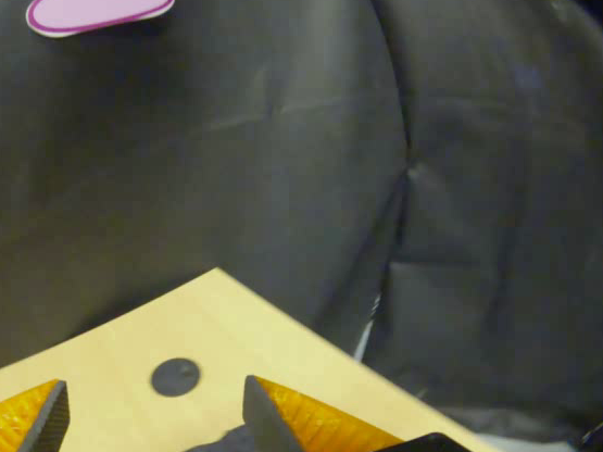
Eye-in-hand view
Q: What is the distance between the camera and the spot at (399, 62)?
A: 61.2 centimetres
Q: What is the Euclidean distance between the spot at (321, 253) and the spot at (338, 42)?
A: 40.3 centimetres
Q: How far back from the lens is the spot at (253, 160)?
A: 49.0 centimetres
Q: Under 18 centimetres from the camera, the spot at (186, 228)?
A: nope
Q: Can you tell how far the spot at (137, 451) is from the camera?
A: 22.3 centimetres
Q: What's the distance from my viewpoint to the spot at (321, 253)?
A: 59.9 centimetres
